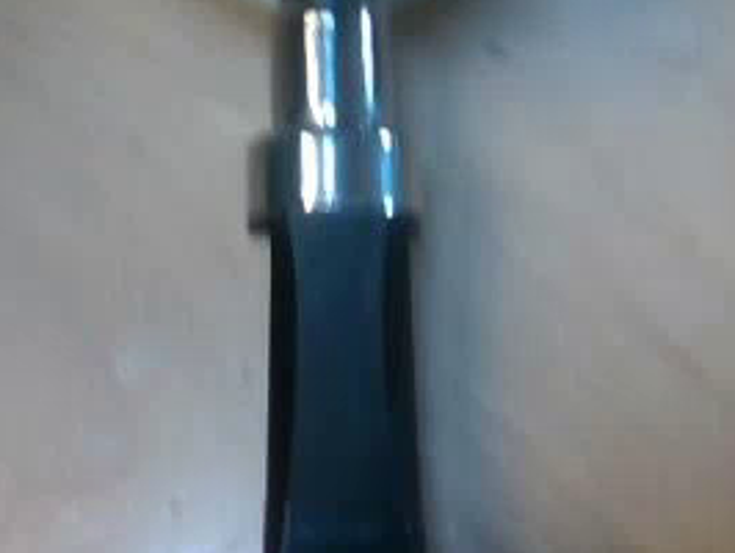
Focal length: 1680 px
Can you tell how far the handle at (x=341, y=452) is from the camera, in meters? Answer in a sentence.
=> The estimated depth of the handle at (x=341, y=452) from the camera is 0.241m.
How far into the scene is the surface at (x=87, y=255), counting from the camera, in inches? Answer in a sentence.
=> The surface at (x=87, y=255) lies at roughly 10.8in from the camera.
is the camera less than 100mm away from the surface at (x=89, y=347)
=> No
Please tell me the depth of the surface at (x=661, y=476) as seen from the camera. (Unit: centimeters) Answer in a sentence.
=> Looking through the camera, the surface at (x=661, y=476) is about 27.1cm away.
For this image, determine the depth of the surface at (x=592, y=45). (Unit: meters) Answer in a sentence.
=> From where the picture was taken, the surface at (x=592, y=45) is about 0.283m away.
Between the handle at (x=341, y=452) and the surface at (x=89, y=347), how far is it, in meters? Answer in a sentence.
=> The real-world distance between the surface at (x=89, y=347) and the handle at (x=341, y=452) is approximately 0.054m.
